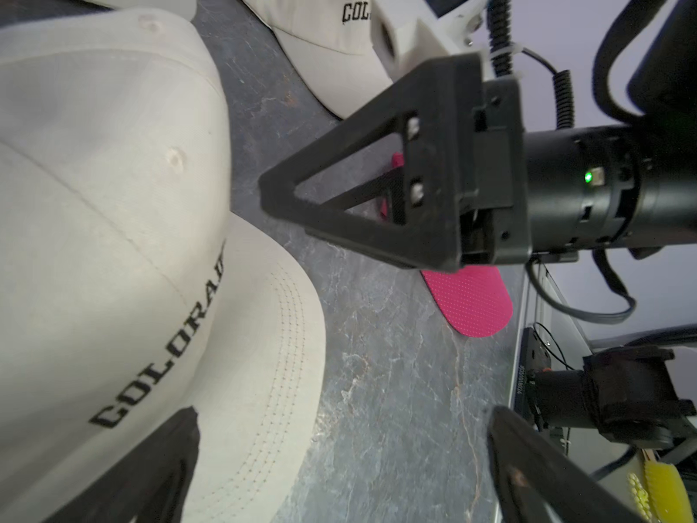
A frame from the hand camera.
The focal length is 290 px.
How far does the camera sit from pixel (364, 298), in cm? I'd say 26.3 centimetres.
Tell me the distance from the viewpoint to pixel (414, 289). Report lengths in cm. 31.4 centimetres.
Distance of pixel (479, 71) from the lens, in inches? 3.5 inches or so.
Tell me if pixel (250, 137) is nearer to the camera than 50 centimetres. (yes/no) Yes.
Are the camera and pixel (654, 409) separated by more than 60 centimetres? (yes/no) No.
